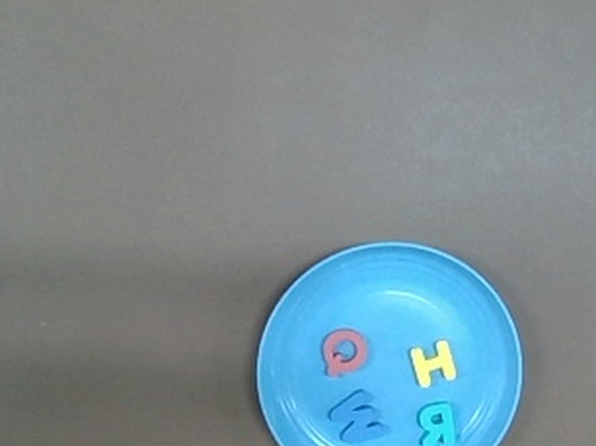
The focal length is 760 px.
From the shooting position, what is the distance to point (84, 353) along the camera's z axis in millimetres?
587

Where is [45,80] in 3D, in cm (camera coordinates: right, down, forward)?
(-17.8, -10.0, 57.8)

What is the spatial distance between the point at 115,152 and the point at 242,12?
5.39 inches

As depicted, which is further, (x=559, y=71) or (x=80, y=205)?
(x=80, y=205)

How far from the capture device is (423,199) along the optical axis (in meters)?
0.560

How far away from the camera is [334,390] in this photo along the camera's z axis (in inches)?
22.36

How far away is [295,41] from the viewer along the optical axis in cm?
56.1

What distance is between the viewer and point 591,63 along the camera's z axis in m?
0.543

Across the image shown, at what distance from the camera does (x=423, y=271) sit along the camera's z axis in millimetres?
555

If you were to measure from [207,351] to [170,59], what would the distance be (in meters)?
0.216

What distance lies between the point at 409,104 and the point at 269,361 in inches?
8.49

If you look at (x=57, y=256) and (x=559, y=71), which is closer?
(x=559, y=71)

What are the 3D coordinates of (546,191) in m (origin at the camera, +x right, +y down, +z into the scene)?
(0.187, -0.024, 0.551)

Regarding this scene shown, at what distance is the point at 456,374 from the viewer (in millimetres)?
558

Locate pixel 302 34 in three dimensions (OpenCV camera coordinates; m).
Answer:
(0.006, -0.136, 0.561)

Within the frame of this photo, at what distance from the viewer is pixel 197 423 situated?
0.583 m

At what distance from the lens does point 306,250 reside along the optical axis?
56.9cm

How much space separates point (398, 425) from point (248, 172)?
0.727 ft

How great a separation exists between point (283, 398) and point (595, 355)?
0.794 feet

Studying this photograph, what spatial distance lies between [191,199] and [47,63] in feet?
0.456

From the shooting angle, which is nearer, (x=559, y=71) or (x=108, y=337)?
(x=559, y=71)
